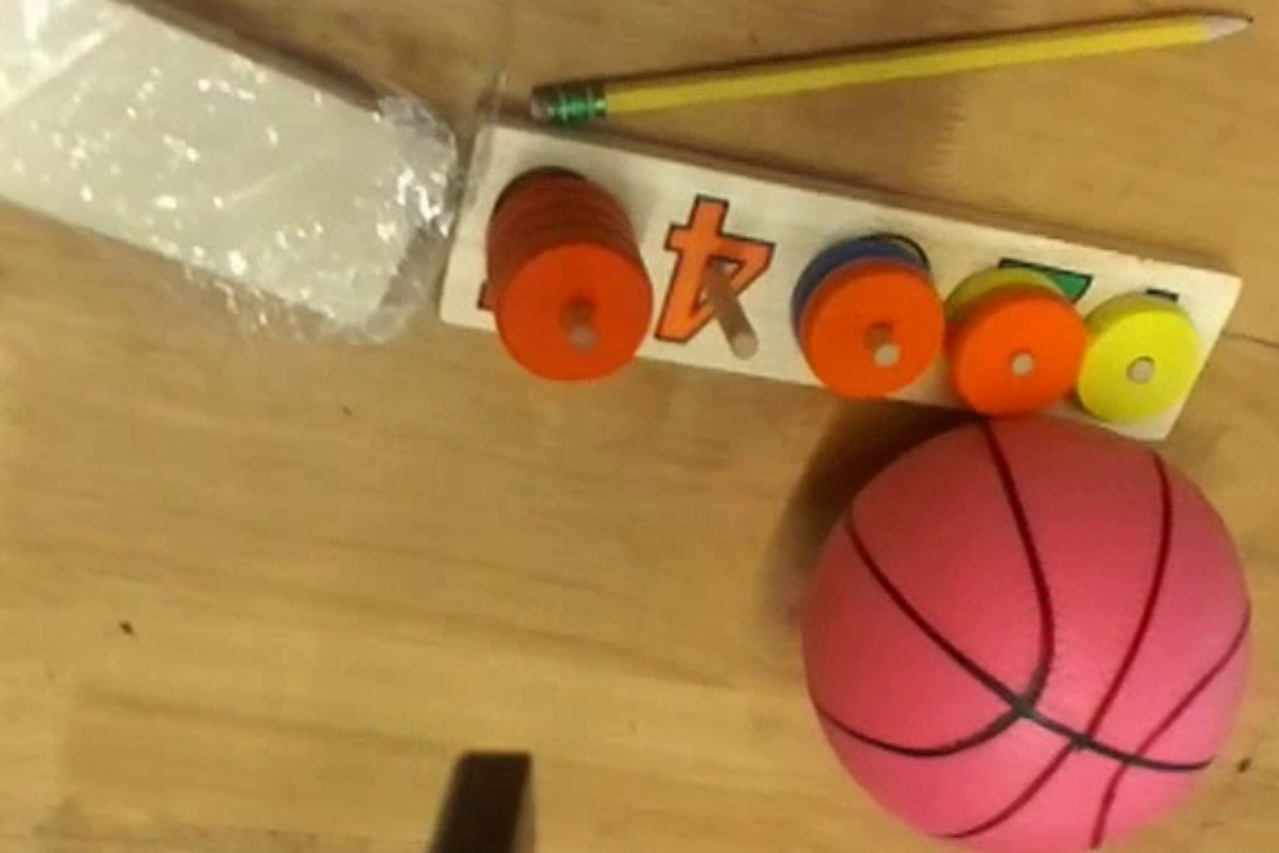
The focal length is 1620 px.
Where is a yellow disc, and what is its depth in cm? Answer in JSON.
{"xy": [1145, 339], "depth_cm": 43.8}
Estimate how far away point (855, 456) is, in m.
0.469
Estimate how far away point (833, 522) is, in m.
0.483
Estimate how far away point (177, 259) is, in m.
0.398
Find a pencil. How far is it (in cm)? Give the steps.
Pixel: (575, 100)
Opposite edges: (530, 107), (1244, 27)
Span in pixels = sqrt((1244 - 530)**2 + (107 - 27)**2) = 718 px
True span ~ 18.0 cm
Depth = focal length * true span / span in pixels = 1620 * 18.0 / 718 = 40.6 cm
